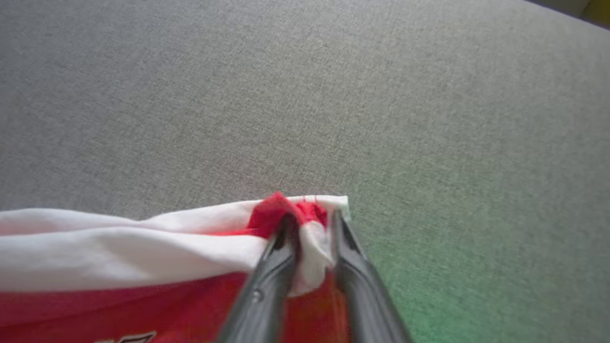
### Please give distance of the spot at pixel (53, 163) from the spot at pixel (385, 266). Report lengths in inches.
About 7.1 in apart.

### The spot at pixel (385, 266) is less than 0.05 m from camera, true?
No

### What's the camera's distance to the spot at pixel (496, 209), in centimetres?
About 11.4 cm from the camera.

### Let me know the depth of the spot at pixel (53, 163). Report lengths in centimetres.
Estimated at 13.8 cm.

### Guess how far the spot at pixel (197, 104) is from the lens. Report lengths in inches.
I'd estimate 5.7 in.

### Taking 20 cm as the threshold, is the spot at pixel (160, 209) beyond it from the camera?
No

